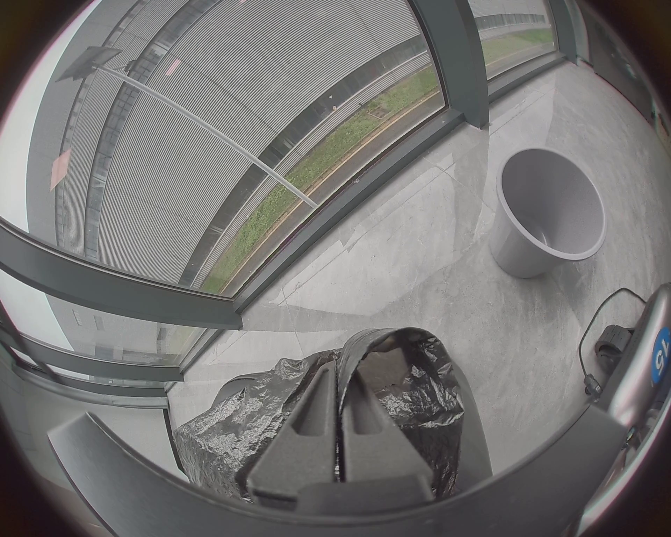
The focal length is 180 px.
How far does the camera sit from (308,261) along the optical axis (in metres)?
0.748

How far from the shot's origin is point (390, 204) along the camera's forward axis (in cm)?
60.4

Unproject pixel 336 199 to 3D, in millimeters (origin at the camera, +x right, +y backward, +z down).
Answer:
(5, -689, -279)

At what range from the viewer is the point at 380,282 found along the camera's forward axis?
0.557 metres

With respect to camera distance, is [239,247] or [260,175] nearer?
[260,175]

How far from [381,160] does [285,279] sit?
63.5cm

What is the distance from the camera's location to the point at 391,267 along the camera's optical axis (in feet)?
1.798

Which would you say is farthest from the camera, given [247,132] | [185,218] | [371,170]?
[371,170]

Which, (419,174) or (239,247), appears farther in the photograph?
(239,247)

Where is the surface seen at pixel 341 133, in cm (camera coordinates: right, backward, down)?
(2.1, -49.9, -44.0)

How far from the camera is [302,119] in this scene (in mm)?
422

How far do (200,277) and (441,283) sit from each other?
943mm

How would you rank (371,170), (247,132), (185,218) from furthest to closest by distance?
(371,170) → (185,218) → (247,132)

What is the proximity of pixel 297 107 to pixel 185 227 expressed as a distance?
52.9 cm

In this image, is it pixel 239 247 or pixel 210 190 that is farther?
pixel 239 247

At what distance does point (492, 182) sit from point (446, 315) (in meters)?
0.437

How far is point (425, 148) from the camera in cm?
55.9

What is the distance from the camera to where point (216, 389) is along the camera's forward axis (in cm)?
93.7

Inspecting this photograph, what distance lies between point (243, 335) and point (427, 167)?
1141mm

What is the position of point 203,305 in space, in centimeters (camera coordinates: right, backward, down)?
(-65.8, -77.3, 17.8)

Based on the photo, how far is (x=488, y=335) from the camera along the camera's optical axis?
0.349m

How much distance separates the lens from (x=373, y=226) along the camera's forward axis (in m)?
0.622

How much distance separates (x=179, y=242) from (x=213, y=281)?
277 millimetres
